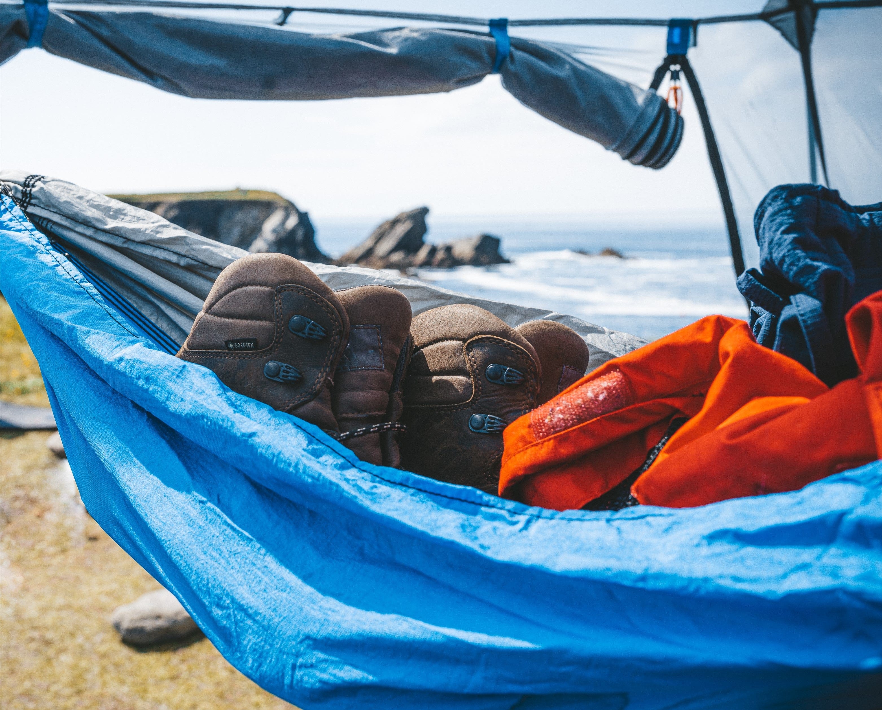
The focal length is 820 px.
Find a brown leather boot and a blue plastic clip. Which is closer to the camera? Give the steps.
Brown leather boot: pixel (465, 394), depth ≈ 68.1 cm
Blue plastic clip: pixel (500, 41), depth ≈ 80.5 cm
Depths: 68.1 < 80.5
Answer: brown leather boot
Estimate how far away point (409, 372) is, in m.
0.691
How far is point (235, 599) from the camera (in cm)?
64.8
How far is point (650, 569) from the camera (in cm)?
62.0
